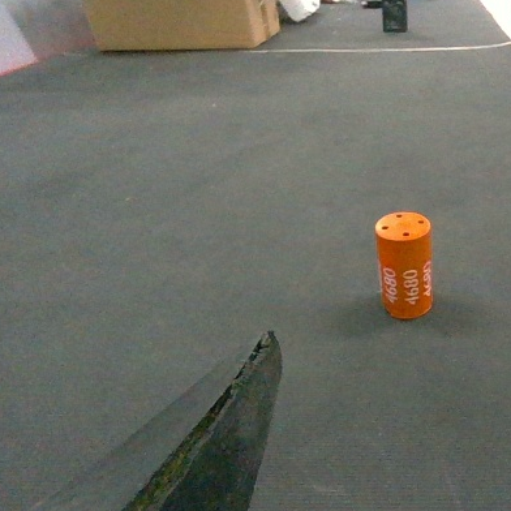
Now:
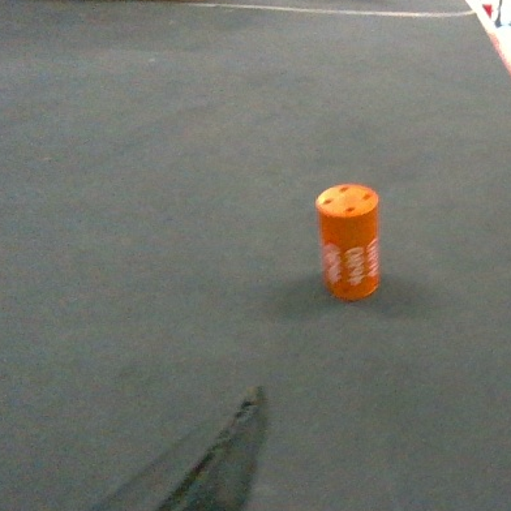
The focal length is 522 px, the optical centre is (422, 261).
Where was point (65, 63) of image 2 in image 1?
[138, 112]
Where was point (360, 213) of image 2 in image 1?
[415, 237]
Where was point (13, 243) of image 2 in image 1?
[105, 273]
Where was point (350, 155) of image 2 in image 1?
[399, 185]
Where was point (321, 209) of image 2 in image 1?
[379, 234]
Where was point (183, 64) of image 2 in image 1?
[241, 107]
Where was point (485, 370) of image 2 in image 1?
out of view
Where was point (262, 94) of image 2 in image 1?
[315, 131]
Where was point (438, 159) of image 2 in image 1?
[483, 185]
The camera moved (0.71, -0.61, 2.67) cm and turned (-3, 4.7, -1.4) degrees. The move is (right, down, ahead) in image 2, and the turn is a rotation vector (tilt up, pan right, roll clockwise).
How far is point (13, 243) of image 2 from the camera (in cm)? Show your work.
Match in image 1: (105, 273)
Lens distortion: small
With the camera's turn undone = (105, 273) rotated by (3, -4.7, 1.4) degrees = (43, 237)
Parallax in x = 43 - 13 = 30 px
Pixels from centre = 43 - 422 = -379 px
Depth = (focal length * move right - pixels from centre * move ahead) / parallax = (522 * 0.71 - (-379) * 2.67) / 30 = (370.62 - (-1011.93)) / 30 = 1382.55 / 30 = 46.1 cm
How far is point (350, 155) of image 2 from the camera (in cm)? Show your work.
Match in image 1: (399, 185)
Lens distortion: small
With the camera's turn undone = (399, 185) rotated by (3, -4.7, 1.4) degrees = (358, 155)
Parallax in x = 358 - 350 = 8 px, too small to triangulate
Depth by eye ~ 63.7 cm
